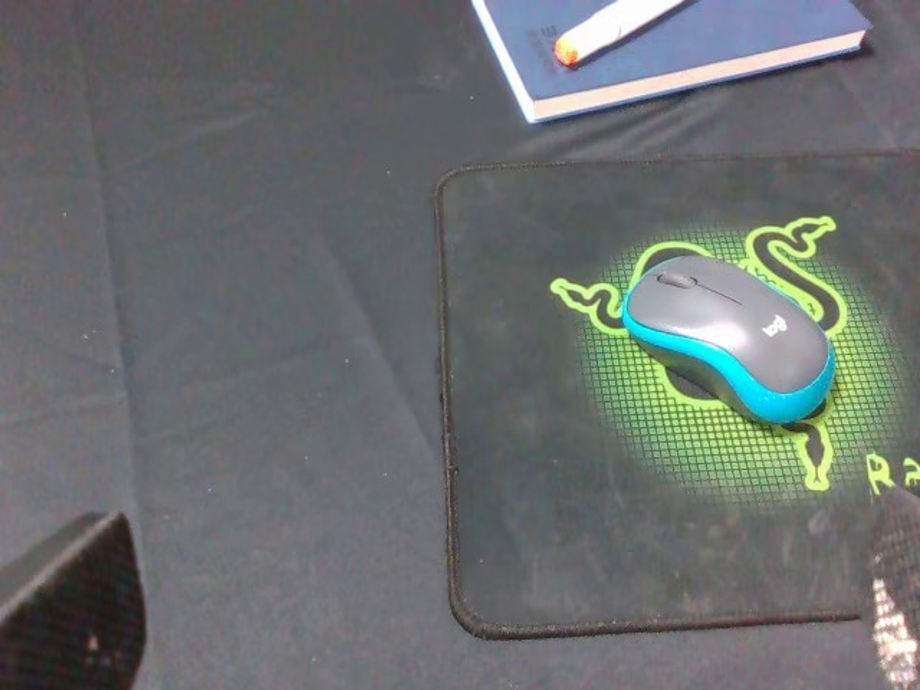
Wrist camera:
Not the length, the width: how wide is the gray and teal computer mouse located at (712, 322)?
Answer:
Around 2.1 inches across.
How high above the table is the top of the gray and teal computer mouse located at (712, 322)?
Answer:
Its top is 1.7 inches up.
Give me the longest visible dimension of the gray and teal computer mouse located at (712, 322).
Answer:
3.6 inches.
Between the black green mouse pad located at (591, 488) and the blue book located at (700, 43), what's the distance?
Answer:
I get 10.9 inches.
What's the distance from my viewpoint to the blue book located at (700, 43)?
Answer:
Roughly 19.6 inches.
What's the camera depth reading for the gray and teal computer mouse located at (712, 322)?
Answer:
14.5 inches.
